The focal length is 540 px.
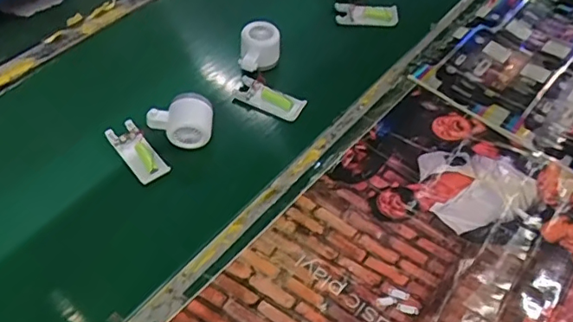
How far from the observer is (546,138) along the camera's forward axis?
2.512 feet

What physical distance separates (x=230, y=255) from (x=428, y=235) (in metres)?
0.242

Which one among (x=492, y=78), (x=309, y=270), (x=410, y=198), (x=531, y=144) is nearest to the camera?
(x=309, y=270)

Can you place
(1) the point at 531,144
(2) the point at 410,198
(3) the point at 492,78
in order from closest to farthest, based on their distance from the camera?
(2) the point at 410,198 < (1) the point at 531,144 < (3) the point at 492,78

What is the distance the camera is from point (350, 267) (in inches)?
24.65

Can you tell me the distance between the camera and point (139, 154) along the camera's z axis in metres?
0.708

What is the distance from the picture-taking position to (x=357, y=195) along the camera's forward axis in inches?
26.83

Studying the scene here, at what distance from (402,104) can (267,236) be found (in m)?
0.297

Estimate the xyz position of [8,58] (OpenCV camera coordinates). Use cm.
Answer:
(-41.1, -15.1, 79.5)

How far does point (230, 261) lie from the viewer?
617 mm

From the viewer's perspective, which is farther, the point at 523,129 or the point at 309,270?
the point at 523,129

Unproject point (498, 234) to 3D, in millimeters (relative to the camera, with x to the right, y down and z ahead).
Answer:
(262, 90, 665)

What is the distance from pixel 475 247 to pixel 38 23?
719 millimetres

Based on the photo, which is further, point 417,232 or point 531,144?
point 531,144

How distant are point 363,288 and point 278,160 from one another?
23.5 cm

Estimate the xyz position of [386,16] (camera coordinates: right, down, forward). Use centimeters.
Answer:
(16.6, -24.0, 89.6)

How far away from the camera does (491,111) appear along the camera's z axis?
779 millimetres

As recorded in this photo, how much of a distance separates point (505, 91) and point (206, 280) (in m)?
0.531

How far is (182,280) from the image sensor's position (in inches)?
23.83

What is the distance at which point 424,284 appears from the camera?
24.41 inches

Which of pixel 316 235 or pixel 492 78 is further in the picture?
pixel 492 78

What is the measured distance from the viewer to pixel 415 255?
2.100 ft

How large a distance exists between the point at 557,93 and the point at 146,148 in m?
0.620
